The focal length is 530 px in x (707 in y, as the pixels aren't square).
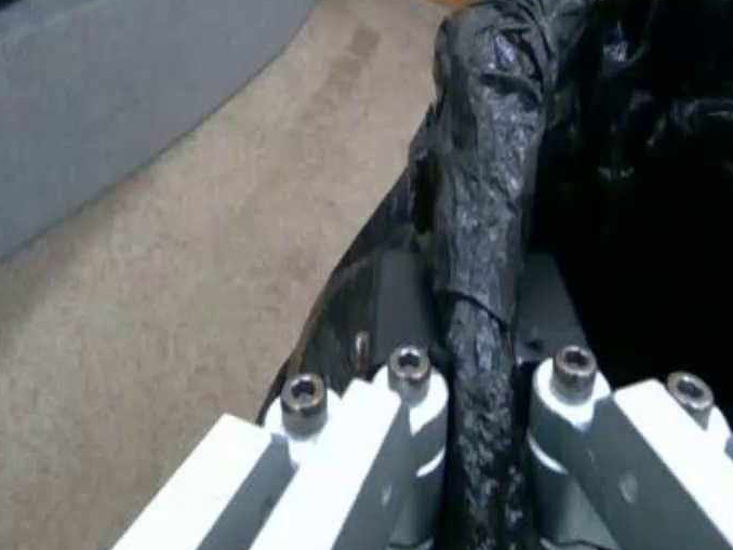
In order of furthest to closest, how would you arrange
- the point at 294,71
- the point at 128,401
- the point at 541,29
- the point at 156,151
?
the point at 294,71 > the point at 156,151 > the point at 128,401 > the point at 541,29

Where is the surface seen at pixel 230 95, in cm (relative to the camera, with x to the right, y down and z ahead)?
(-18.5, -18.7, 74.0)

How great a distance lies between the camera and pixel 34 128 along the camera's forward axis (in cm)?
48.7

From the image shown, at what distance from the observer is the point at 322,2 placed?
0.965 metres

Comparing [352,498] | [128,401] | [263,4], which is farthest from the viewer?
[263,4]

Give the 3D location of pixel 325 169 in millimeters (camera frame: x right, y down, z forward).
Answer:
(-52, -108, 721)

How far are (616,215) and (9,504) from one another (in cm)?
45.6

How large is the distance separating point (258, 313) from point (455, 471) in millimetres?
496

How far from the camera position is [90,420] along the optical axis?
0.472 metres

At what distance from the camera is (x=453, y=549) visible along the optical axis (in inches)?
3.55

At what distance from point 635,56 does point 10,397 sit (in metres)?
0.505

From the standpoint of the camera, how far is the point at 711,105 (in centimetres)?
16.4

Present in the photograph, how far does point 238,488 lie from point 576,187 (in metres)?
0.144

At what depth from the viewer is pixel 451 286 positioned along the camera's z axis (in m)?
0.099

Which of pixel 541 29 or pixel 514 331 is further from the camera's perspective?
pixel 541 29

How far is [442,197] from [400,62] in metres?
0.865

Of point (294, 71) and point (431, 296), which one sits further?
point (294, 71)

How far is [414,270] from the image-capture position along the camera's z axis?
116mm

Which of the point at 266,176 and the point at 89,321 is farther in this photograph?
the point at 266,176

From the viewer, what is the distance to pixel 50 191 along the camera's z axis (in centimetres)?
53.3

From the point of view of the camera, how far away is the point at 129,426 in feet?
1.564

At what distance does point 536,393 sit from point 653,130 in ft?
0.385

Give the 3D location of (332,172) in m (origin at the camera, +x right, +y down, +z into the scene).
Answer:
(-0.043, -0.105, 0.721)
